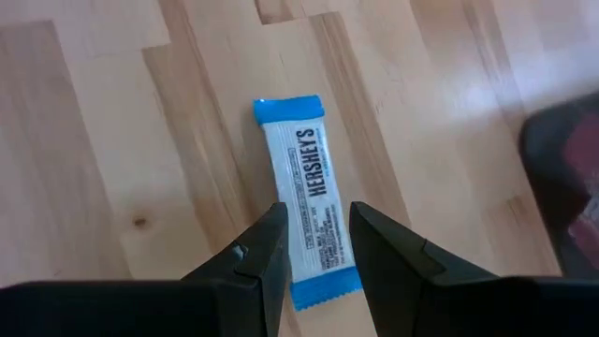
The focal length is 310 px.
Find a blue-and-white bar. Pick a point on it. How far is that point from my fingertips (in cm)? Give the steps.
Where the fingertips would meet: at (326, 218), depth ~ 10.9 cm
Blue-and-white bar: at (309, 191), depth ~ 13.5 cm
Ahead = object depth - fingertip depth = 13.5 - 10.9 = 2.6 cm
Right of the fingertips ~ -0.5 cm
Down from the fingertips ~ -0.7 cm
Total distance = sqrt(ahead**2 + right**2 + down**2) = sqrt(2.6**2 + (-0.5)**2 + (-0.7)**2) = 2.7 cm
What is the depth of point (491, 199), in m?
0.172
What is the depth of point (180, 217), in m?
0.132
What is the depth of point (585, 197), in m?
0.151
